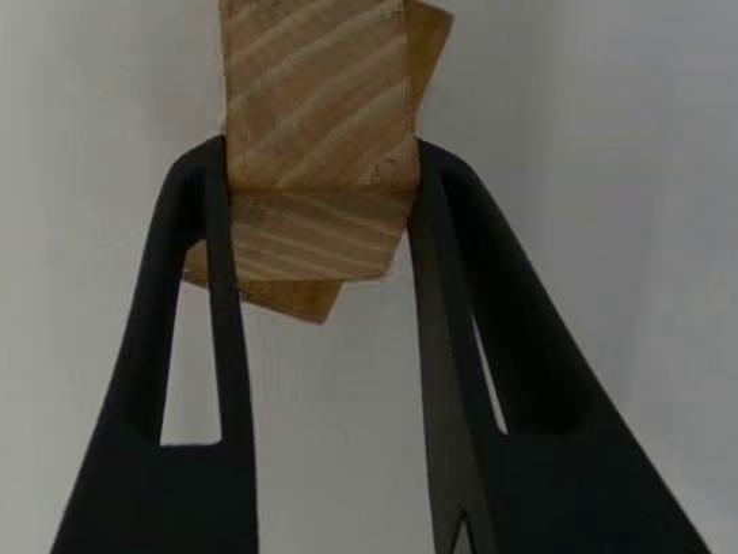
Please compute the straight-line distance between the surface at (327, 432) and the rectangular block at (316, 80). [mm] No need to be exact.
116 mm
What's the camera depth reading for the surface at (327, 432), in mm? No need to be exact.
217 mm
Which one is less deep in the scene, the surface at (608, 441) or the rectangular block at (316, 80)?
The surface at (608, 441)
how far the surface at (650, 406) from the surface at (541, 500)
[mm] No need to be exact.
154 mm
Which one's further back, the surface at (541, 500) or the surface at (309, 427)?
The surface at (309, 427)
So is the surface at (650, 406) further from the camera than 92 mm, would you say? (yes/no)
Yes
